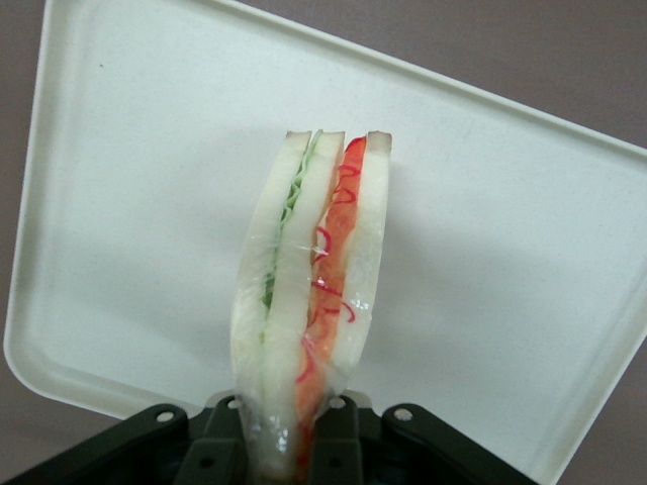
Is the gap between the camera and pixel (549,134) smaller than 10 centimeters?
No.
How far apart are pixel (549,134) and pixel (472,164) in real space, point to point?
About 4.4 centimeters.
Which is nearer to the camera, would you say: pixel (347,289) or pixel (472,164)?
Pixel (347,289).
